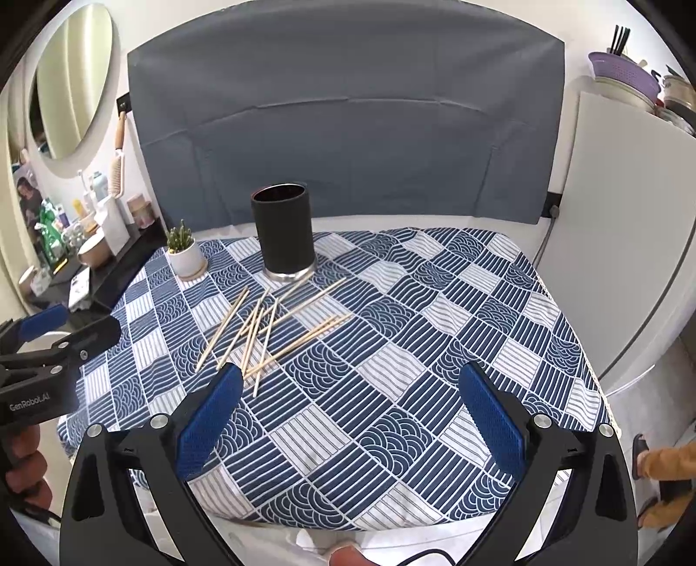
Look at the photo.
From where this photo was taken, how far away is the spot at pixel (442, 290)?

48.0 cm

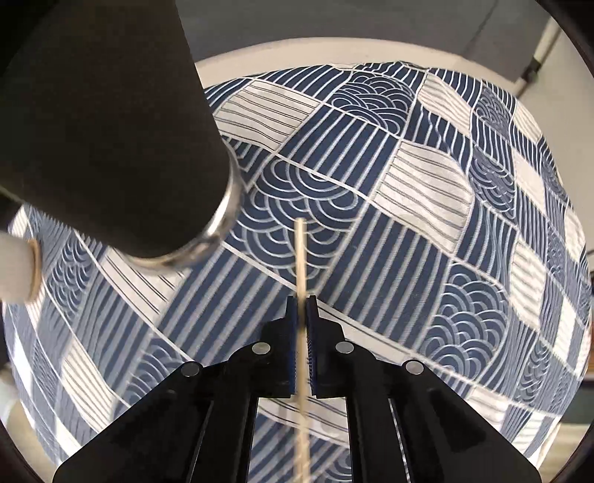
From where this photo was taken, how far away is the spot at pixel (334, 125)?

16.5 cm

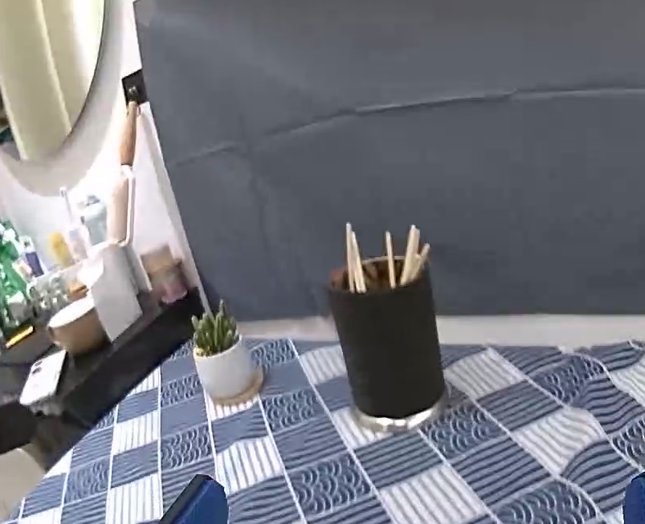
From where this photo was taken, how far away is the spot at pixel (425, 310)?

48.6 cm

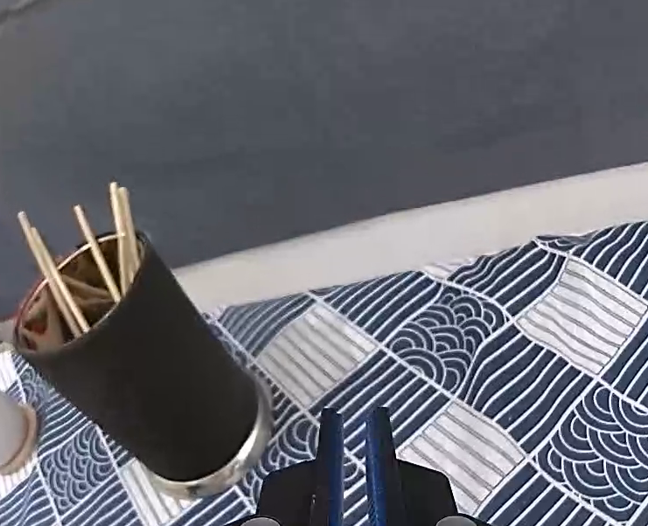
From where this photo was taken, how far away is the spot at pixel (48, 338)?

31.7 cm

